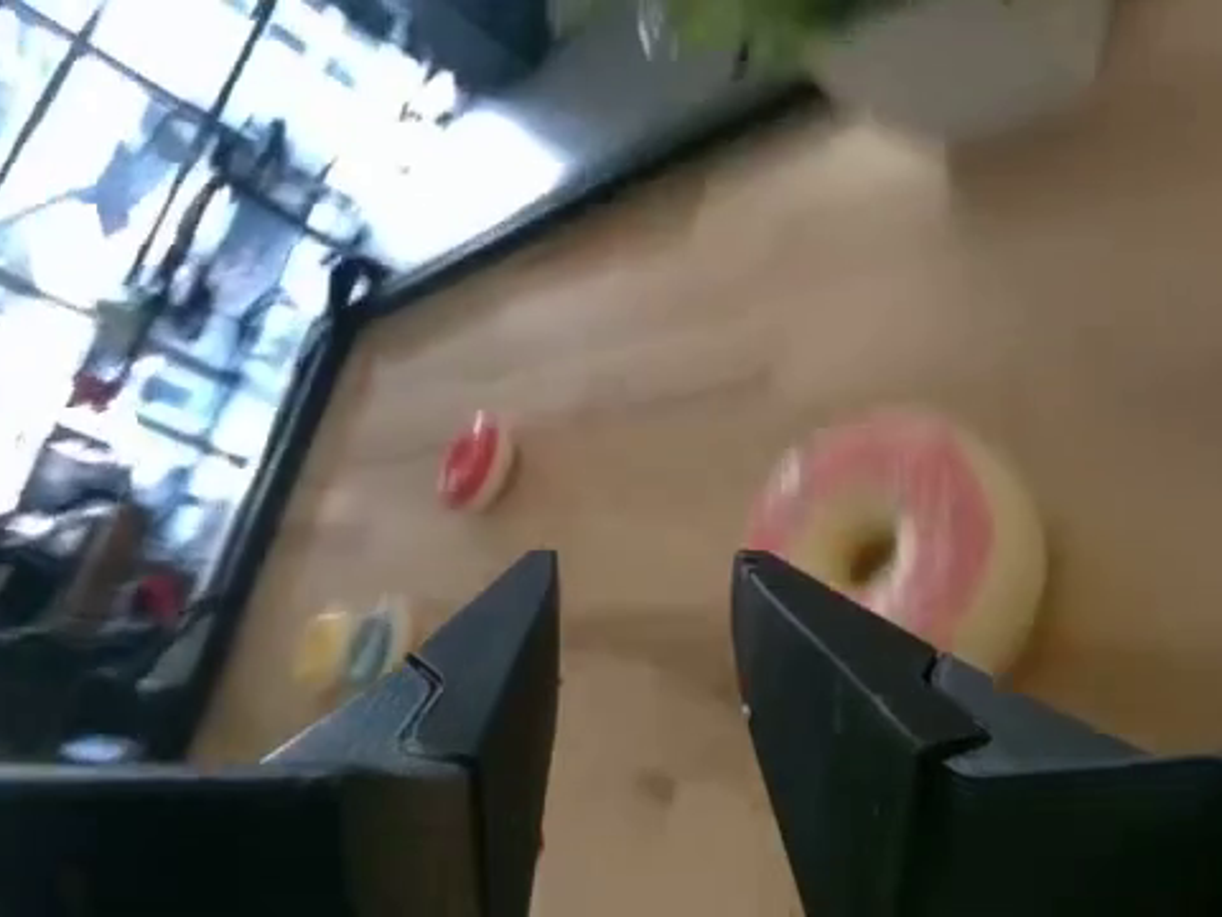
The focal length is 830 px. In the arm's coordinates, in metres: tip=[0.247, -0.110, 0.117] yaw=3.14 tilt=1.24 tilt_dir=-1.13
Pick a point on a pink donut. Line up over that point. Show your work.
Pink donut: at (907, 541)
Spot straight below the gripper: (1118, 785)
Error right in the image ≈ -0.029 m
Error up in the image ≈ 0.072 m
Image right, in the arm's axes = (cos(yaw), sin(yaw)) = (cos(3.14), sin(3.14)) = (-1.000, 0.002)
Image up, in the arm's axes = (-sin(yaw), cos(yaw)) = (-0.002, -1.000)
Move = error right × image right + error up × image up = -0.029 × (-1.000, 0.002) + 0.072 × (-0.002, -1.000) = (0.029, -0.072) m
Goal = tip + move = (0.247, -0.110) + (0.029, -0.072) = (0.276, -0.182) m
Length of the move = √(0.029² + (-0.072)²) = 0.078 m
Lined up already (within 0.02 m)? 0.078 ≥ 0.02, so no
